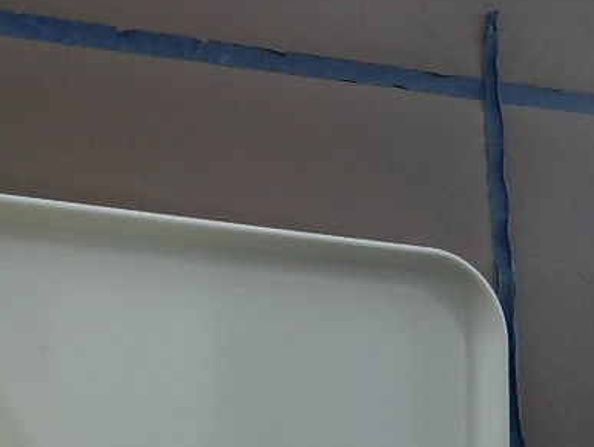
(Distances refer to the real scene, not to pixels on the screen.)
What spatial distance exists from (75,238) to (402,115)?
0.147 m

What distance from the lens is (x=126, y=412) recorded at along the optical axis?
9.51 inches

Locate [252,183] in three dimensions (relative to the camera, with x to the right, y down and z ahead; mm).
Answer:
(-17, -16, 277)

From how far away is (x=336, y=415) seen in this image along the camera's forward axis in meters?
0.271

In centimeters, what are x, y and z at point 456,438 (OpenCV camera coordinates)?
(6.2, 8.4, 28.7)

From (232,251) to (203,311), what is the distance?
0.082ft

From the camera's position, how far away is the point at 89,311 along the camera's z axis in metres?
0.243

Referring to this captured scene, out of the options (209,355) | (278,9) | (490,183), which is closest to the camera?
(209,355)

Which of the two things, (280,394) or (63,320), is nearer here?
(63,320)

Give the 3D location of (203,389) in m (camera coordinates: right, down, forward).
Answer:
(-0.033, 0.059, 0.253)

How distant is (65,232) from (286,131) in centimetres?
9.6

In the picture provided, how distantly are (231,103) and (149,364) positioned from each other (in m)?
0.105

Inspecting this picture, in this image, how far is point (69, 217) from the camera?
24.1 centimetres

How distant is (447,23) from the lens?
326mm

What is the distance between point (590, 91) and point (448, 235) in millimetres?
110

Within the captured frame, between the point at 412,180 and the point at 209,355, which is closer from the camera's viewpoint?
the point at 209,355

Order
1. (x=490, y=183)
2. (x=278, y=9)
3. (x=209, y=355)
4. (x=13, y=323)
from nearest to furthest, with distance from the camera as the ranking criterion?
(x=13, y=323) < (x=209, y=355) < (x=278, y=9) < (x=490, y=183)

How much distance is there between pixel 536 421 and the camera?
0.305m

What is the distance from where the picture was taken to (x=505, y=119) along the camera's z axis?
0.328 meters

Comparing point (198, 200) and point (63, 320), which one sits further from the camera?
point (198, 200)

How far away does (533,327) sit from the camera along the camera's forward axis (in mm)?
313

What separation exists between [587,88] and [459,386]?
158 millimetres

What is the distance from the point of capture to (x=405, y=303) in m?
0.290
